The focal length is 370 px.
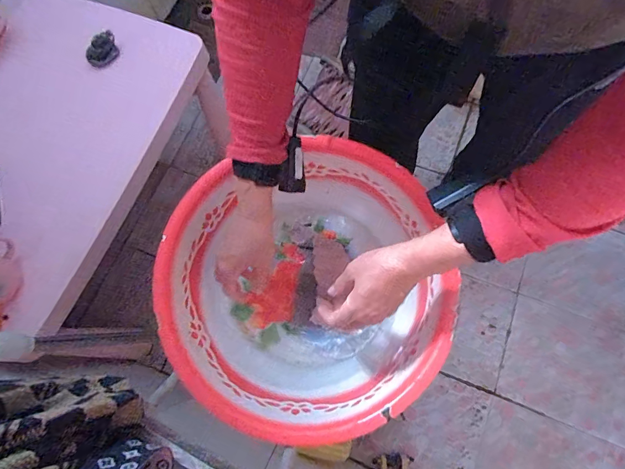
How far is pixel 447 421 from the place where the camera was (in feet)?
3.337

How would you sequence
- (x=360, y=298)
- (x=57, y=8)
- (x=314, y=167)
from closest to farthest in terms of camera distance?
(x=360, y=298) → (x=314, y=167) → (x=57, y=8)

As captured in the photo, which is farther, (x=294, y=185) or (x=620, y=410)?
(x=620, y=410)

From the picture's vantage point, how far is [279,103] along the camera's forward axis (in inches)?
15.49

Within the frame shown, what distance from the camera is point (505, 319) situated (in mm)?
1082

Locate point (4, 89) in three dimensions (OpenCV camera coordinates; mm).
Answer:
(-690, -326, 831)

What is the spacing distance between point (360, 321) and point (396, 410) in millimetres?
122

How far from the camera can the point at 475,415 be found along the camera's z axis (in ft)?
3.342

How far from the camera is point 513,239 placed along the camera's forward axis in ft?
1.060

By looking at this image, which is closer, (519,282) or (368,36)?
(368,36)

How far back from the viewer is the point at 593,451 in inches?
38.91

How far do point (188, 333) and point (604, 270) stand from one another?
3.862ft

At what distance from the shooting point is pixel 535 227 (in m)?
0.311

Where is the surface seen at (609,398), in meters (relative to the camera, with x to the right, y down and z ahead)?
(0.819, 0.452, 1.021)

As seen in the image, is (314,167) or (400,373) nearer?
(400,373)

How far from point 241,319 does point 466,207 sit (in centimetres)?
37.7

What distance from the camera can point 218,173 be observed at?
0.523 m

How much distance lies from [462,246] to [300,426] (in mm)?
301

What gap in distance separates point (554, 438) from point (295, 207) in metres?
0.989

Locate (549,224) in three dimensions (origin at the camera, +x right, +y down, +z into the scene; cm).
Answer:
(19.5, -0.8, 30.5)

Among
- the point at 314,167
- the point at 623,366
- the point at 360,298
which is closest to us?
the point at 360,298

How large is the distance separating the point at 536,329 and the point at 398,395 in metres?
0.846

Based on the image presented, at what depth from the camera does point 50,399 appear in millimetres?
262
